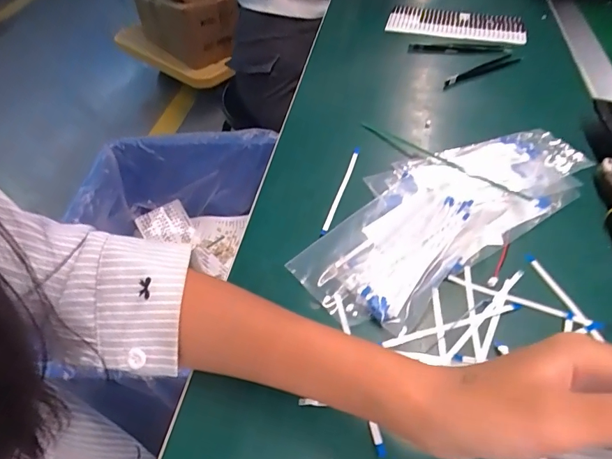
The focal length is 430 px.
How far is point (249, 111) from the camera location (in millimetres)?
868

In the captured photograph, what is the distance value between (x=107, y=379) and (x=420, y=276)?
341 mm

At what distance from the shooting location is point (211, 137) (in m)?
0.687

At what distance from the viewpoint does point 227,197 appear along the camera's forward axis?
2.502 feet

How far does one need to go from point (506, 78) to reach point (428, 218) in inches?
11.73

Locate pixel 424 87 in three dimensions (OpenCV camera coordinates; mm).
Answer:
(134, -160, 484)

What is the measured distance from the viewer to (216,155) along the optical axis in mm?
699

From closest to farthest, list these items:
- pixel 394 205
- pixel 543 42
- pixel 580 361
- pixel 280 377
pixel 580 361 < pixel 280 377 < pixel 394 205 < pixel 543 42

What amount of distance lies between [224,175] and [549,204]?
19.11 inches

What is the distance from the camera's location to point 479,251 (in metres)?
0.351

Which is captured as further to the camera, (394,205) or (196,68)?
(196,68)

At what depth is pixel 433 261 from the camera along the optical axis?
1.106ft

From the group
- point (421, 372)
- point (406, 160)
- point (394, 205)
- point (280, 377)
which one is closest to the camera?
point (421, 372)

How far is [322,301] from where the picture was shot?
0.329m

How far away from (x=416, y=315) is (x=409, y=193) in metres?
0.119

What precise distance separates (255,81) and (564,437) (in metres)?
0.747

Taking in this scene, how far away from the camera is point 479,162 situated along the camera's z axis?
40.6 cm

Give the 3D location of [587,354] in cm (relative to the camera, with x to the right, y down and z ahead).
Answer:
(11.7, 5.2, 17.9)

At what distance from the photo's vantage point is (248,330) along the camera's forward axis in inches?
10.05

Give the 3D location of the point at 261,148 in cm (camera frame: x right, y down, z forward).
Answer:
(-7.2, -13.0, 69.2)

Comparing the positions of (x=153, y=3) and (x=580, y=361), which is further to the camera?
(x=153, y=3)

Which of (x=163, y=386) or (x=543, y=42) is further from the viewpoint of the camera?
(x=543, y=42)

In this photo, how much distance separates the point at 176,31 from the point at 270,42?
2.584ft
